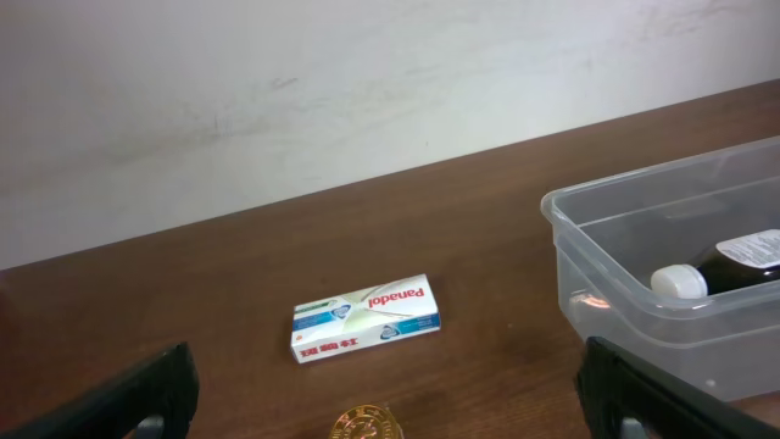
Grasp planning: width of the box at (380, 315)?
4.9 cm
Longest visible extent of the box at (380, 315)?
12.2 cm
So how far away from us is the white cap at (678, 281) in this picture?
28.1 cm
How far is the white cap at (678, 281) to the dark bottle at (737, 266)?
4.2 cm
